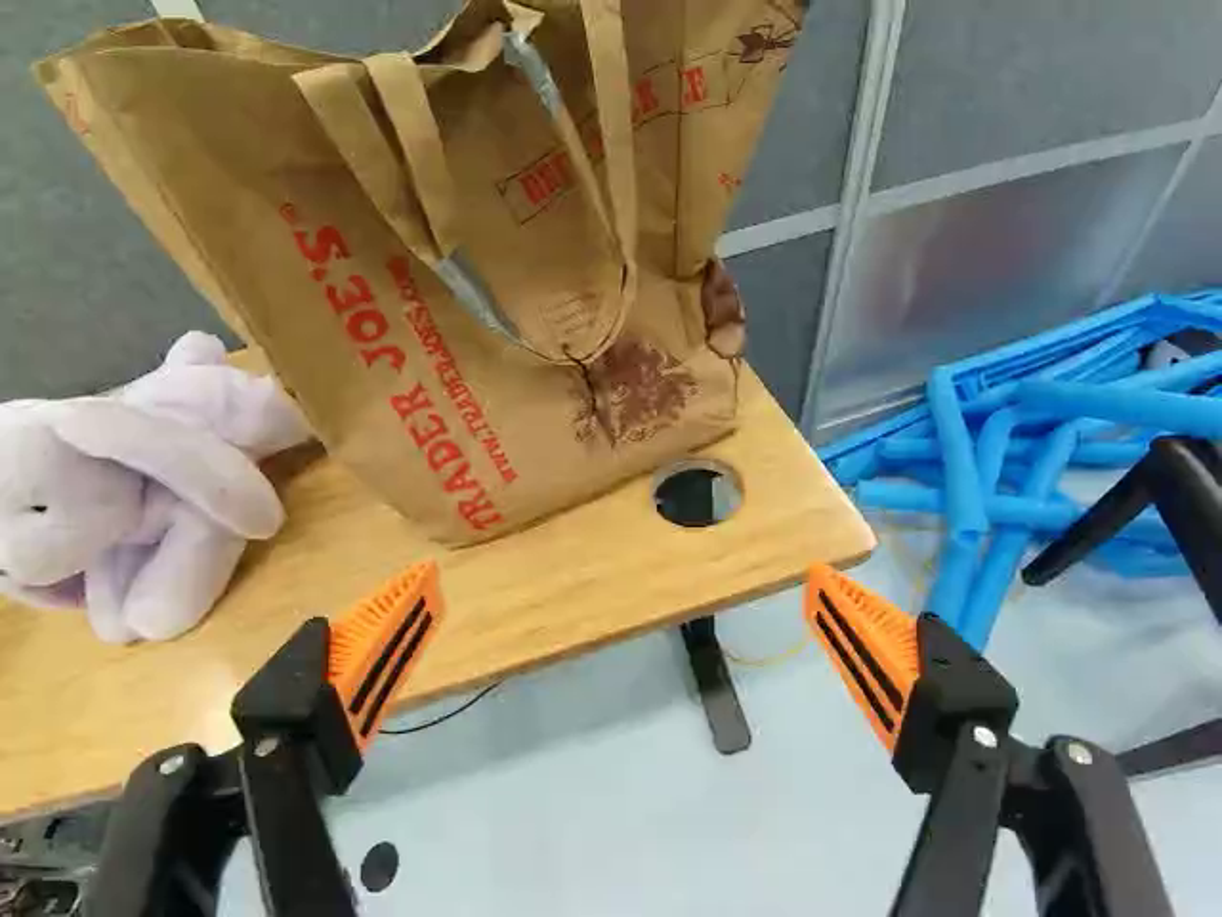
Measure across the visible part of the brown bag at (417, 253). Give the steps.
True size ≈ 27.6 cm
Edges: (417, 52), (417, 518)
Size in the image = 518 - 52 = 466 px
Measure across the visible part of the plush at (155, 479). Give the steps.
True size ≈ 23.2 cm
Edges: (155, 369), (155, 639)
Size in the image = 639 - 369 = 270 px
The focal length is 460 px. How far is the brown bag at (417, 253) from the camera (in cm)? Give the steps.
Distance from the camera = focal length × true size / size in the image = 460 × 27.6 / 466 = 27.2 cm
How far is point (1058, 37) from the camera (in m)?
0.785
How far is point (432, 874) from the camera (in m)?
0.791
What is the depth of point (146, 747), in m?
0.308
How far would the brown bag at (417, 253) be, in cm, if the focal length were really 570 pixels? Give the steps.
Distance from the camera = focal length × true size / size in the image = 570 × 27.6 / 466 = 33.8 cm
